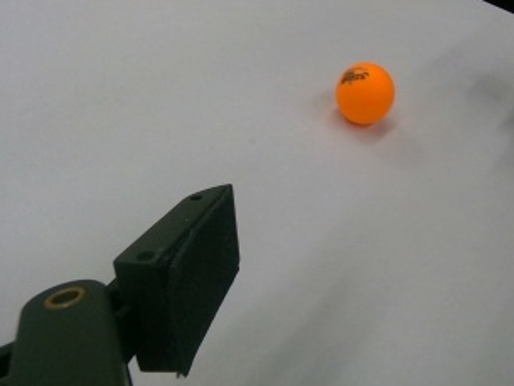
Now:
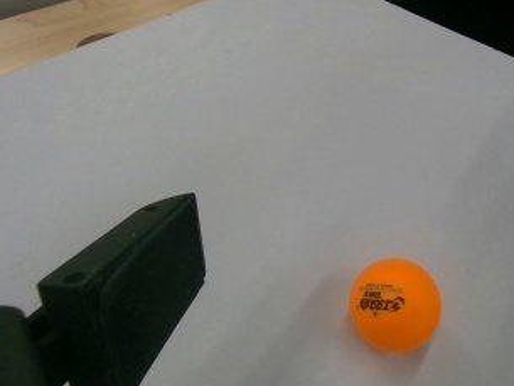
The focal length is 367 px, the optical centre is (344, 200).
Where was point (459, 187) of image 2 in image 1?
[426, 66]
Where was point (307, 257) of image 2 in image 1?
[311, 81]
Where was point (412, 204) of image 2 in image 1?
[389, 68]
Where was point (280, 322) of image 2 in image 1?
[290, 107]
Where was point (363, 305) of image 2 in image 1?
[343, 81]
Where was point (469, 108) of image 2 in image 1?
[444, 26]
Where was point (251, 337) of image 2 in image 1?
[271, 110]
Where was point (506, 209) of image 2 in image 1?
[459, 81]
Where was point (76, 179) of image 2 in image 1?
[159, 25]
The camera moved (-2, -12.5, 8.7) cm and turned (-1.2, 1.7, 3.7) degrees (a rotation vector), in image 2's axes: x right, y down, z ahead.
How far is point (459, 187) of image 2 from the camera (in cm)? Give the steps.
Match in image 1: (426, 66)
Lens distortion: small
Corrected for the turn = (426, 66) rotated by (1.2, -1.7, -3.7) degrees = (406, 53)
Shift in y = 53 - 187 = -134 px
Pixels from centre = 53 - 200 = -147 px
Depth = (focal length * move down - pixels from centre * move ahead) / shift = (367 * (-12.5) - (-147) * 8.7) / (-134) = (-4587.5 - (-1278.9)) / (-134) = -3308.6 / (-134) = 24.7 cm
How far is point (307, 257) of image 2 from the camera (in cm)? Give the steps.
Match in image 1: (311, 81)
Lens distortion: small
Corrected for the turn = (311, 81) rotated by (1.2, -1.7, -3.7) degrees = (292, 75)
Shift in y = 75 - 257 = -182 px
Pixels from centre = 75 - 200 = -125 px
Depth = (focal length * move down - pixels from centre * move ahead) / shift = (367 * (-12.5) - (-125) * 8.7) / (-182) = (-4587.5 - (-1087.5)) / (-182) = -3500 / (-182) = 19.2 cm
